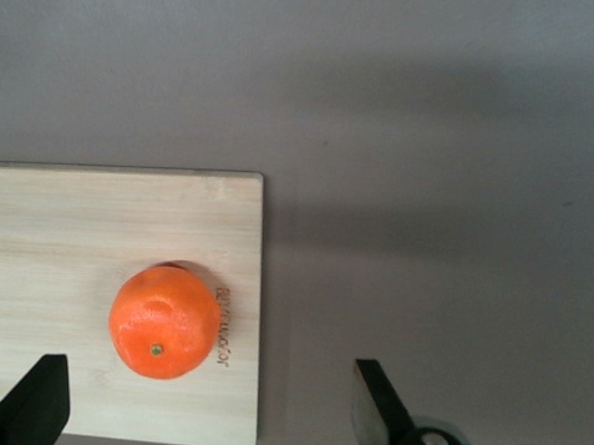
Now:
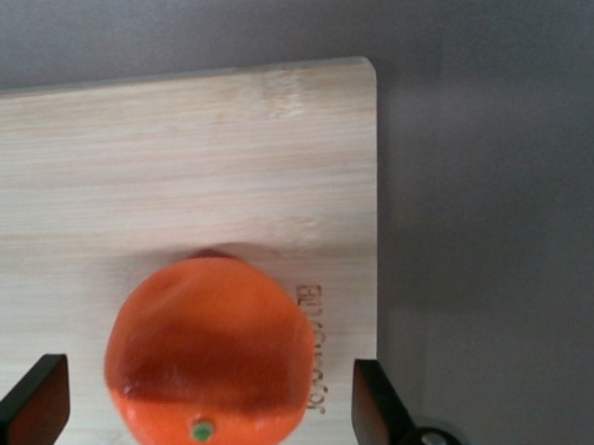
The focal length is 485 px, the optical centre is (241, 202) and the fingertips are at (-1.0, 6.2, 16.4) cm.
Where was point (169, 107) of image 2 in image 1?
[157, 187]
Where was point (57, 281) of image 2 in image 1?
[82, 272]
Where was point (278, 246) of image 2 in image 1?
[208, 264]
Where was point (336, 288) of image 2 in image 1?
[237, 291]
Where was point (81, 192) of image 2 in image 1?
[104, 224]
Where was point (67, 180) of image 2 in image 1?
[98, 217]
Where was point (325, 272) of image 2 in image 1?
[232, 281]
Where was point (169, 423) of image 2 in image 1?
[140, 345]
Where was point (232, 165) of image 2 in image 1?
[187, 219]
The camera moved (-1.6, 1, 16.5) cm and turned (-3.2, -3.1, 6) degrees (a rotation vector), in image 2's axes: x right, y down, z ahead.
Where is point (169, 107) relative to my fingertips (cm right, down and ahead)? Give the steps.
In image 1: (157, 187)
Lens distortion: small
Without the rotation = (157, 187) rotated by (3.2, 3.1, -6) degrees = (181, 168)
Parallax in y = 168 - 107 = 61 px
Pixels from centre = 168 - 202 = -34 px
Depth = (focal length · move down - pixels from centre · move ahead) / parallax = (485 · 1 - (-34) · 16.5) / 61 = (485 - (-561)) / 61 = 1046 / 61 = 17.1 cm
Right of the camera = (x - centre x) · depth / focal length = (169 - 241) · 17.1 / 485 = -2.5 cm
Down from the camera = (y - centre y) · depth / focal length = (107 - 202) · 17.1 / 485 = -3.3 cm
Offset = (right, down, depth) - fingertips = (-2.5, -3.3, 17.1) - (-1.0, 6.2, 16.4) = (-1.5, -9.5, 0.7) cm
Is that point where the fingertips would close? no
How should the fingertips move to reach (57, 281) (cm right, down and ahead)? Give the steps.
In image 1: (82, 272)
Lens distortion: small
Without the rotation = (82, 272) rotated by (3.2, 3.1, -6) degrees = (118, 258)
Parallax in x = 118 - 57 = 61 px
Pixels from centre = 118 - 241 = -123 px
Depth = (focal length · move right - pixels from centre · move ahead) / parallax = (485 · (-1.6) - (-123) · 16.5) / 61 = (-776 - (-2029.5)) / 61 = 1253.5 / 61 = 20.5 cm
Right of the camera = (x - centre x) · depth / focal length = (57 - 241) · 20.5 / 485 = -7.8 cm
Down from the camera = (y - centre y) · depth / focal length = (281 - 202) · 20.5 / 485 = 3.3 cm
Offset = (right, down, depth) - fingertips = (-7.8, 3.3, 20.5) - (-1.0, 6.2, 16.4) = (-6.8, -2.9, 4.1) cm
Is that point where the fingertips would close? no
